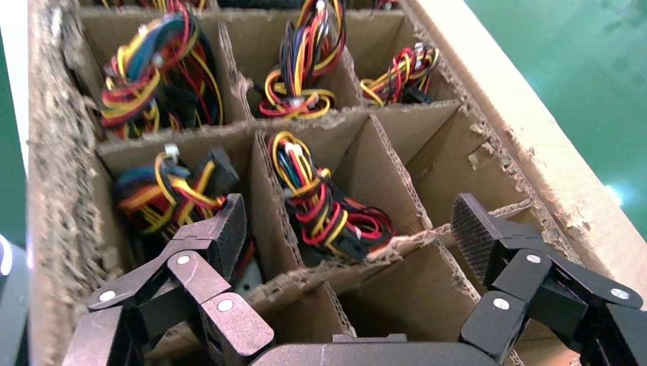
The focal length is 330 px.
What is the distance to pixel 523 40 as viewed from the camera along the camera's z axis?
2.08 metres

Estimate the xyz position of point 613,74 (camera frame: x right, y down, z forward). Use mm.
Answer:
(1916, -749, 2201)

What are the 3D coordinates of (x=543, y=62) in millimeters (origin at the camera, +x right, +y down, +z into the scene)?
(1334, -758, 2022)

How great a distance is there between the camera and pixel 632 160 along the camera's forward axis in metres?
1.79

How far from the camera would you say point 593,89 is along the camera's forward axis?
6.685 ft

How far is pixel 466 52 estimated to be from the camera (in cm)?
32.4

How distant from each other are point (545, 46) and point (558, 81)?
0.32 meters

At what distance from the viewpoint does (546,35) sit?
7.236 ft

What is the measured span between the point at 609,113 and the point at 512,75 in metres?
2.23

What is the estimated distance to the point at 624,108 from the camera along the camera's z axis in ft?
6.68

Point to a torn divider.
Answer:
(366, 263)

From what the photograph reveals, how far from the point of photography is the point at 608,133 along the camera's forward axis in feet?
6.10

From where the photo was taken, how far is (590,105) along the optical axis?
6.369 feet
